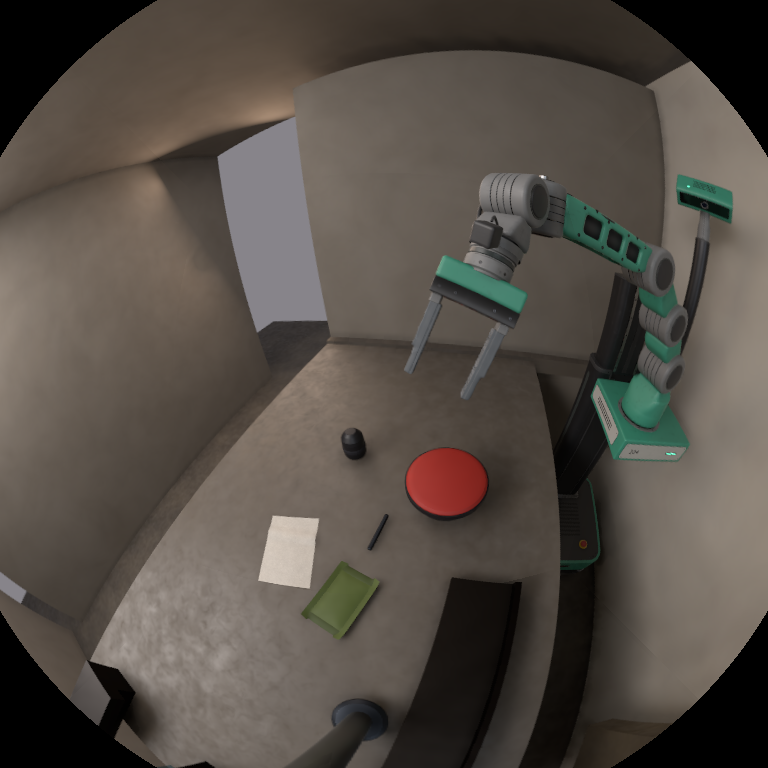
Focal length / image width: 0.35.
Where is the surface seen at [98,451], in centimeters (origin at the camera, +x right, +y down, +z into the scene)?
(-186.2, 44.0, 99.5)

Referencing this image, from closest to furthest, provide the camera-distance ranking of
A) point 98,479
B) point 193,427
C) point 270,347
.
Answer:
1. point 98,479
2. point 193,427
3. point 270,347

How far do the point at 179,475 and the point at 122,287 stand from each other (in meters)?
1.50

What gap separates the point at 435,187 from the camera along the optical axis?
0.89 meters

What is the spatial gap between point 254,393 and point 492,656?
2.74 metres

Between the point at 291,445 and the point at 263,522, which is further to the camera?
the point at 291,445

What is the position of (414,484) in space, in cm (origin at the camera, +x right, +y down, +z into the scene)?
(7.2, 23.6, 59.9)

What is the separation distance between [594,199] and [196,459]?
3.05 m

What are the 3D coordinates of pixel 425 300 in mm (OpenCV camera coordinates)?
(196, -394, 1216)

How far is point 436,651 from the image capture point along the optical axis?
332 mm

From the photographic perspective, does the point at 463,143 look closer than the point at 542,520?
No

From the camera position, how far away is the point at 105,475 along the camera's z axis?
3.368ft

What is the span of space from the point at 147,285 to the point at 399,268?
1725 millimetres

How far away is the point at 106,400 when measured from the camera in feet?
3.52

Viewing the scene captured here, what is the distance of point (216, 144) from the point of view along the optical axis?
117.0 centimetres

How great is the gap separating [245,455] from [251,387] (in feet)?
6.06

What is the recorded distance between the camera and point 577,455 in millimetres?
908

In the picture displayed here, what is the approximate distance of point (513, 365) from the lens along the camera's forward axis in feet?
3.75

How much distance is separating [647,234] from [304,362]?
10.252 feet

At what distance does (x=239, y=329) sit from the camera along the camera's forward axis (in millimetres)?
2229

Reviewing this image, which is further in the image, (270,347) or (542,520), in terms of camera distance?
(270,347)

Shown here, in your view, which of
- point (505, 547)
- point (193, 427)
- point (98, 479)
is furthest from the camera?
point (193, 427)

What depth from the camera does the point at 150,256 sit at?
1223 millimetres
